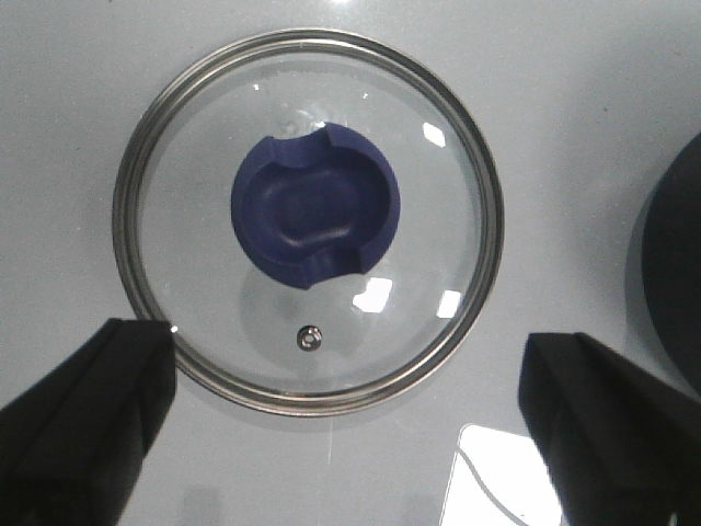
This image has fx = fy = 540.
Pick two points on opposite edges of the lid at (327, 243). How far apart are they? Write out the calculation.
Real size: about 17.6 cm
Opposite edges: (187, 70), (431, 371)
Size in the image = sqrt((431 - 187)^2 + (371 - 70)^2) = 387 px
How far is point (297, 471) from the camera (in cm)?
23.8
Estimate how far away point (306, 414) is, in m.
0.236
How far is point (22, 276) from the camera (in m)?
0.238
